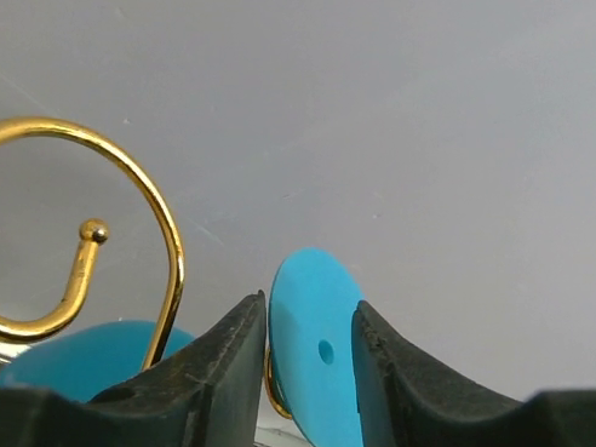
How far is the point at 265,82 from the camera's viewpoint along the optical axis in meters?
0.224

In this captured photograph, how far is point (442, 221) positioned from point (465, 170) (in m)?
0.048

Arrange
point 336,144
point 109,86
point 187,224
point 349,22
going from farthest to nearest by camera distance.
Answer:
point 187,224, point 336,144, point 109,86, point 349,22

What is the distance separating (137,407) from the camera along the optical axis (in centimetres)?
6.6

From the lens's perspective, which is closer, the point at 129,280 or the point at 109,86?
the point at 109,86

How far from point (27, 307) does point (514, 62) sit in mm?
385

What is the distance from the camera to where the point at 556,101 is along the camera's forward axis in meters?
0.229

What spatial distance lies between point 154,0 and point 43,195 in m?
0.150

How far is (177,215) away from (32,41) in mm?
123

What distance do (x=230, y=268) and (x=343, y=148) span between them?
14.0cm

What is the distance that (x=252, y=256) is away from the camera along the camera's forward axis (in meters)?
0.338

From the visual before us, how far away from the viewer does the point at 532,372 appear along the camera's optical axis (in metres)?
0.525

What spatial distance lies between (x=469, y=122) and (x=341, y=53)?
78 millimetres

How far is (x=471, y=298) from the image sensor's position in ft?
1.275

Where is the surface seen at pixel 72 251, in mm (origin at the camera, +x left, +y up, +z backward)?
(155, -19, -329)

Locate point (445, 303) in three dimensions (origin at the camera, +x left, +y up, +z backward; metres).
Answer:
(-0.125, -0.068, -0.395)

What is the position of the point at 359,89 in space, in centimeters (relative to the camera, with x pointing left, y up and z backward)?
(-2.9, 6.3, -22.6)

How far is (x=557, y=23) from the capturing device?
198 millimetres

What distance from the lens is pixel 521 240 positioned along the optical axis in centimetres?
32.1

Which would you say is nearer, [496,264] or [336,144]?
[336,144]

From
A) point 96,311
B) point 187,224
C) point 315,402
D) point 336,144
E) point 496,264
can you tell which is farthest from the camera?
point 96,311

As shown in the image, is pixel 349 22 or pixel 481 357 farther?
pixel 481 357

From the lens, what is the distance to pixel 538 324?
425 millimetres
